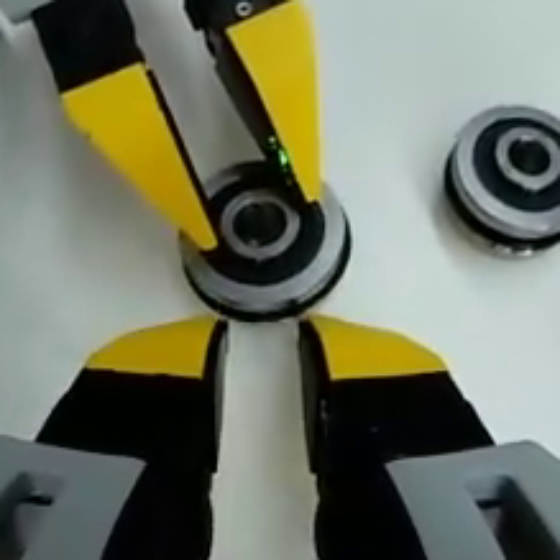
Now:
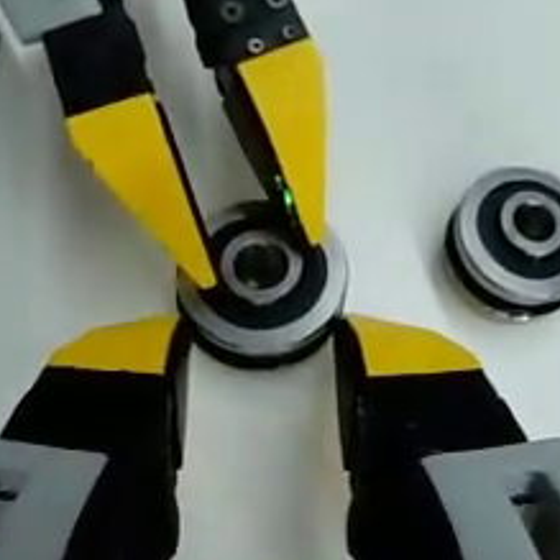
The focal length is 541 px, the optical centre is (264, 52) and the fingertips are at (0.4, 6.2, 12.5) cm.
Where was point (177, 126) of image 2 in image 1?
[170, 93]
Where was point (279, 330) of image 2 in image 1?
[280, 285]
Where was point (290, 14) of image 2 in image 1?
out of view
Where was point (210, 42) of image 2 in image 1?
[199, 5]
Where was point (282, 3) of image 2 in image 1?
out of view
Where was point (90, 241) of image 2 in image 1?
[96, 215]
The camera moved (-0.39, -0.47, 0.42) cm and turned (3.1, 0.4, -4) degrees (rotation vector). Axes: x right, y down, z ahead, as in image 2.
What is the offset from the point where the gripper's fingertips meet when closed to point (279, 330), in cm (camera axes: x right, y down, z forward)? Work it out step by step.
Same point in image 1: (280, 285)
Lens distortion: too large to triangulate
Depth by eye ≈ 11.2 cm
Right of the camera ≈ 0.4 cm
Down from the camera ≈ 6.3 cm
From the fingertips = (right, down, depth) − fingertips = (0.4, 6.3, 11.2) − (0.4, 6.2, 12.5) = (0.0, 0.1, -1.3) cm
Between the fingers? yes
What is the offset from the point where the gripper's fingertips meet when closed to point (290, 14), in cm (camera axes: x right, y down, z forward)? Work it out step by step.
Same point in image 1: out of view, so can't triangulate
Depth by eye ≈ 13.1 cm
Right of the camera = (x − centre x) × depth ÷ focal length = (290 − 264) × 13.1 ÷ 541 = 0.6 cm
Down from the camera = (y − centre y) × depth ÷ focal length = (14 − 52) × 13.1 ÷ 541 = -0.9 cm
From the fingertips = (right, down, depth) − fingertips = (0.6, -0.9, 13.1) − (0.4, 6.2, 12.5) = (0.2, -7.1, 0.6) cm
Between the fingers? no
